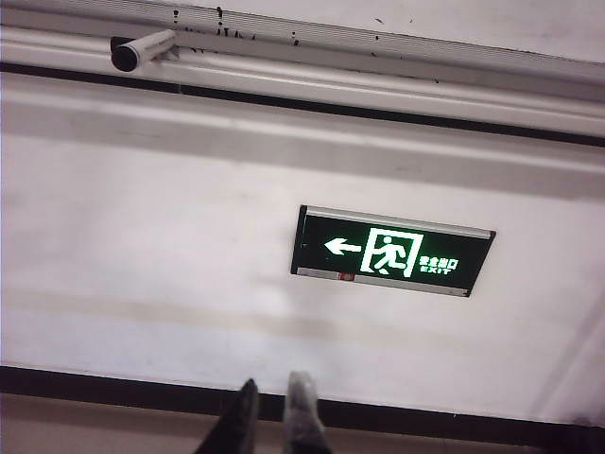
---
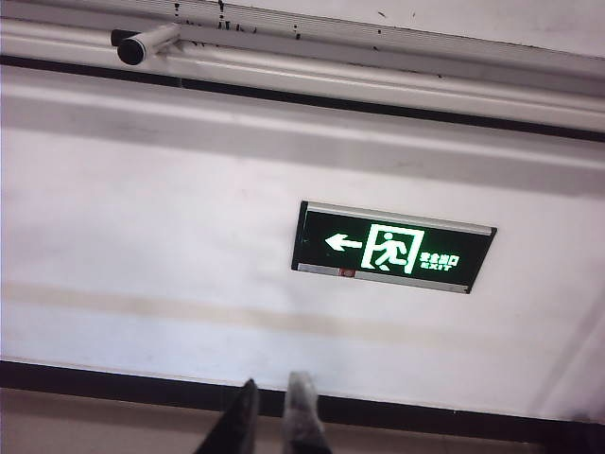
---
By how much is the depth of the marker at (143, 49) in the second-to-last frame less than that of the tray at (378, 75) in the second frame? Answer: 6.1 centimetres
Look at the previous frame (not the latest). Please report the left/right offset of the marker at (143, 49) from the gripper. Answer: 11.3 centimetres to the left
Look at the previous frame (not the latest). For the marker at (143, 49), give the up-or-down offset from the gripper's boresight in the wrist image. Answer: 2.8 centimetres up
